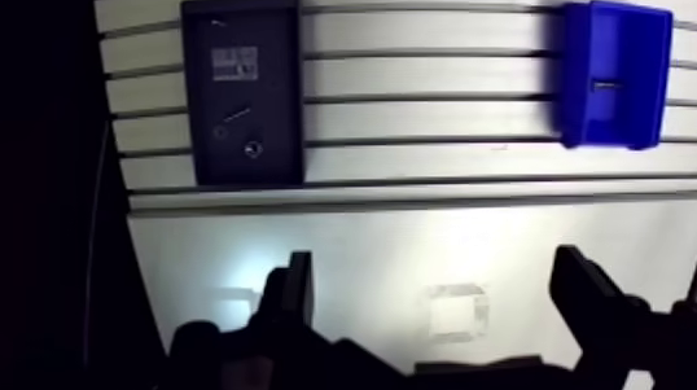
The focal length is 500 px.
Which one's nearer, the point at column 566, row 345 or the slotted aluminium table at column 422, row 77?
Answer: slotted aluminium table at column 422, row 77
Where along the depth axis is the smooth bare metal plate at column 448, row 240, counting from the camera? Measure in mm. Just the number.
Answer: 591
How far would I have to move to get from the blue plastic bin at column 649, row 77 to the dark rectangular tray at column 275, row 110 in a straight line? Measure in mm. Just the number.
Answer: 422
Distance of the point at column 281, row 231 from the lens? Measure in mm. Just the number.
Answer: 592
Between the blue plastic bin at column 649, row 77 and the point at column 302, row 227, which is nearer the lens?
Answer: blue plastic bin at column 649, row 77
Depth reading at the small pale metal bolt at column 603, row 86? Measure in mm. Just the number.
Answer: 516
